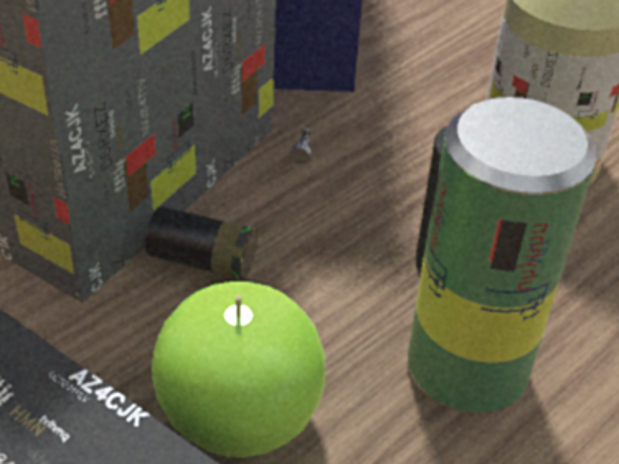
Q: So how far away from us is the bottle seen at 575,20 in this picture?
A: About 0.470 meters
Q: how about point 14,344, is it farther than 0.3 meters from the camera
A: Yes
Q: Give me the range from the camera to point 454,131.
A: About 0.363 meters
Q: From where this photo was taken, how far away is point 122,314?
A: About 0.467 meters
Q: I'm checking: point 613,50 further than 1 meter from the camera?
A: No
Q: Estimate the real-world distance between the bottle seen at 575,20 and point 454,131.
A: About 0.142 meters
Q: Point 555,98 or point 63,215, which one's closer?
A: Point 63,215
Q: Is point 170,175 nearer than 0.6 meters to the camera or not?
A: Yes
